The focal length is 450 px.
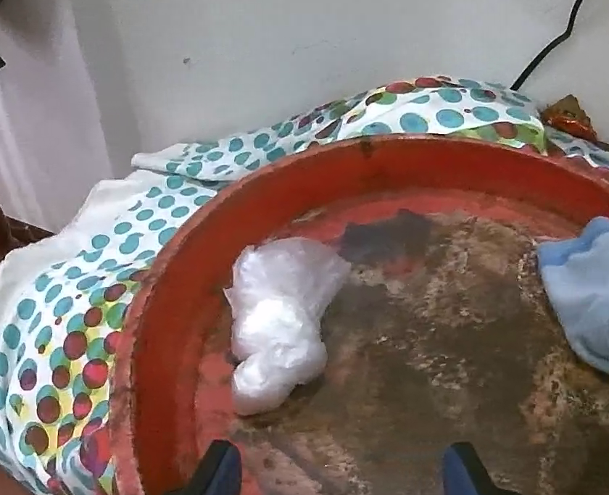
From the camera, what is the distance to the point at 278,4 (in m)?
0.497

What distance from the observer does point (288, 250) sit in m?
0.184

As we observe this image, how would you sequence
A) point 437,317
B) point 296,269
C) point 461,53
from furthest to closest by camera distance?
point 461,53
point 437,317
point 296,269

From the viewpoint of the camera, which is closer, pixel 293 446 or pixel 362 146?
pixel 293 446

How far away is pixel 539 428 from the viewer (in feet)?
0.529

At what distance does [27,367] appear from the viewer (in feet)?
1.086

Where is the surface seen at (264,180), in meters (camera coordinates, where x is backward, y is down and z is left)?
(-0.250, -0.038, 0.022)

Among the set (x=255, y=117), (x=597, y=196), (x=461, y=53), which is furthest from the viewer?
(x=255, y=117)

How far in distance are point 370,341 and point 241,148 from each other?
1.451 feet

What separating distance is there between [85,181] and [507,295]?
947 millimetres

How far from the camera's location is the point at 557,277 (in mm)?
216

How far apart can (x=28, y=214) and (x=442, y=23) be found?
125.1 centimetres

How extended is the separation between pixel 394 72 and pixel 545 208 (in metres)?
0.281

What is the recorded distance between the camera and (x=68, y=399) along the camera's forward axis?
0.316 meters

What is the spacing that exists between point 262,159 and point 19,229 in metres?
1.122

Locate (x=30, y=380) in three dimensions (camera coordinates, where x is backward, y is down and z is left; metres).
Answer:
(-0.323, 0.103, 0.243)

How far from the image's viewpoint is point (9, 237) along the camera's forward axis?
2.774 ft

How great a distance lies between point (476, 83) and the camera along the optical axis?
0.417 m

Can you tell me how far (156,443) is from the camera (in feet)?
0.476

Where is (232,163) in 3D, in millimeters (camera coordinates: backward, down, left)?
(-578, -113, 95)

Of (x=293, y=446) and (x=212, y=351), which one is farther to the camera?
(x=212, y=351)

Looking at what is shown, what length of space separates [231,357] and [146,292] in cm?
4.9

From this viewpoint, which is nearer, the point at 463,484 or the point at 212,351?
the point at 463,484
